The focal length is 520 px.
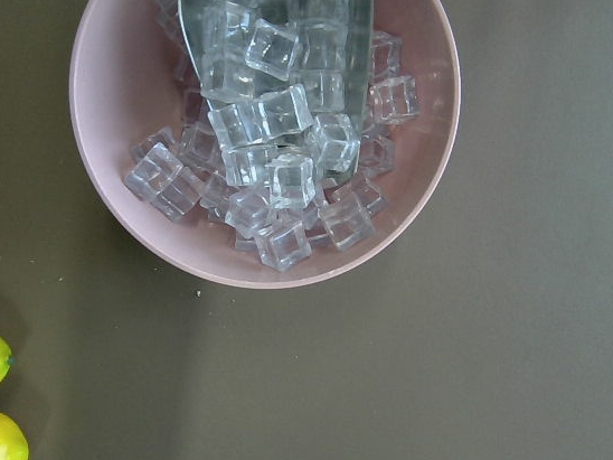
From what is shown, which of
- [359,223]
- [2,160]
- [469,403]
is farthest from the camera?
[469,403]

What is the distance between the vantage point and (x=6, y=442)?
336 mm

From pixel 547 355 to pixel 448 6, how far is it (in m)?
0.258

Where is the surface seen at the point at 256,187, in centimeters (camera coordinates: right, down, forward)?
(-2.8, -2.4, 28.5)

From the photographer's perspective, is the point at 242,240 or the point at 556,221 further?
the point at 556,221

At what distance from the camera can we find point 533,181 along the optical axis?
0.369 meters

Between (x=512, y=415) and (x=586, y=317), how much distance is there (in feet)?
0.294

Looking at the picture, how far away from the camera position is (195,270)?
0.273 meters

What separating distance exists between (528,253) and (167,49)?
0.283 meters

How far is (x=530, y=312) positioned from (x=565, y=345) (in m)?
0.036

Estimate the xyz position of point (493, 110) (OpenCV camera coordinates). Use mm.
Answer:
(130, -83, 364)

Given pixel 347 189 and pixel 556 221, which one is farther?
pixel 556 221

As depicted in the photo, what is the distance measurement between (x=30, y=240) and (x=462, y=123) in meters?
0.316

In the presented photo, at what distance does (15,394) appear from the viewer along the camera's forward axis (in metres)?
0.373

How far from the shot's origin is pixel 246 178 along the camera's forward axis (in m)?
0.285

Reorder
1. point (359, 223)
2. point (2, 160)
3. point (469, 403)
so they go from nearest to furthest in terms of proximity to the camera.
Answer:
1. point (359, 223)
2. point (2, 160)
3. point (469, 403)

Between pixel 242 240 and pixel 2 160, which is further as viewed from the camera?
pixel 2 160

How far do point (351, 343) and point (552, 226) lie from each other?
0.165m

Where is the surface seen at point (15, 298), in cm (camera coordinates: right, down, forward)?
(-21.0, 4.9, 36.6)

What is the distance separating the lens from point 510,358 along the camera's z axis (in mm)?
381

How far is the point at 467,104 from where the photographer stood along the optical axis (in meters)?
0.363

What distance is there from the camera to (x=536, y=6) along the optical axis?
358 millimetres

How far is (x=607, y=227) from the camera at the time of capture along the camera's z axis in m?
0.374
